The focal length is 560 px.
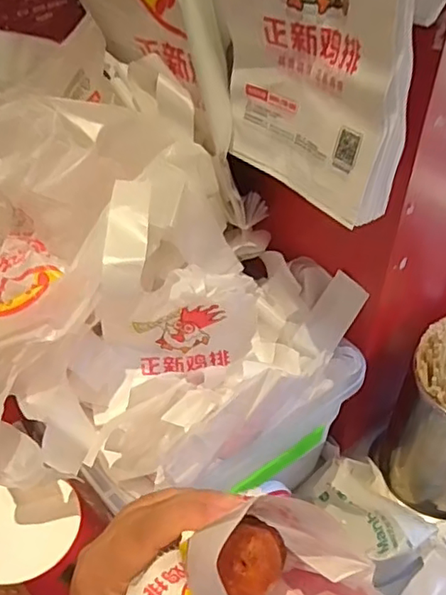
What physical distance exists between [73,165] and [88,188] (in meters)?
0.020

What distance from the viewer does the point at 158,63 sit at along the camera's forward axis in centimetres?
54.5

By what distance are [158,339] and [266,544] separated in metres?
0.346

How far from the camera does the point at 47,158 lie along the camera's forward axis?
1.554ft

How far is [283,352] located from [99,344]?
169 mm

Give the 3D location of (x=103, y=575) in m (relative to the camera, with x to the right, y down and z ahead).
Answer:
(-0.057, 0.132, 0.244)

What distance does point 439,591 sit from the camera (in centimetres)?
33.0

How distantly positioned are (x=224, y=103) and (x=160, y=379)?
20.9 centimetres

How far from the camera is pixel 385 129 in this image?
0.356 m

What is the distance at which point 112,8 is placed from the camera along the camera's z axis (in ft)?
1.816

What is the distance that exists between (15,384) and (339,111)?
313mm

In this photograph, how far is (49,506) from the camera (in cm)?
44.2

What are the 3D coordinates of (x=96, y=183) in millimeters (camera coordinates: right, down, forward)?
(-104, -86, 492)

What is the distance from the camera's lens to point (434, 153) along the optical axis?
60.9cm

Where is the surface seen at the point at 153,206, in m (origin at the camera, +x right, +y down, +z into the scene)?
(-0.056, -0.065, 0.474)

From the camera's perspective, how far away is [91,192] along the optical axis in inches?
19.33

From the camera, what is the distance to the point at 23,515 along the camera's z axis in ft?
1.423
